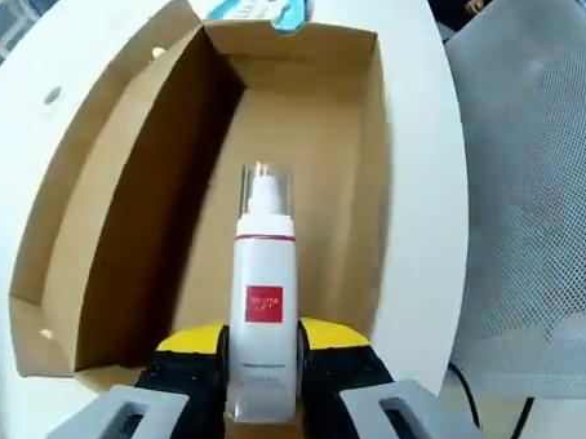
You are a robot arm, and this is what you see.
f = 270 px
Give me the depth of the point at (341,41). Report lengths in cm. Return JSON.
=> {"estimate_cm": 18.7}
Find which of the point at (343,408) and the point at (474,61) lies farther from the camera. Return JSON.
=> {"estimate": "point at (474,61)"}
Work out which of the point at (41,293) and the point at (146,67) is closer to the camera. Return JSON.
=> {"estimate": "point at (41,293)"}
